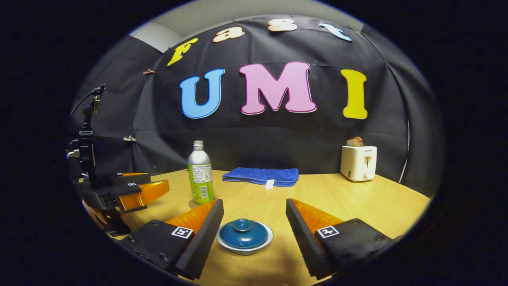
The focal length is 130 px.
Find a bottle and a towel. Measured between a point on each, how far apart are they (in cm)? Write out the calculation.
Bottle: pixel (198, 162), depth ≈ 29.6 cm
Towel: pixel (251, 175), depth ≈ 63.2 cm
Offset in the image plane ≈ 17.5 cm
Depth offset = 63.2 − 29.6 = 33.6 cm
Total distance = √(offset in the image plane² + depth offset²) = √(17.5² + 33.6²) = 37.9 cm
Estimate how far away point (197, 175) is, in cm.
29.4
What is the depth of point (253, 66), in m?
0.570
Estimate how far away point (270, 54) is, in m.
0.533
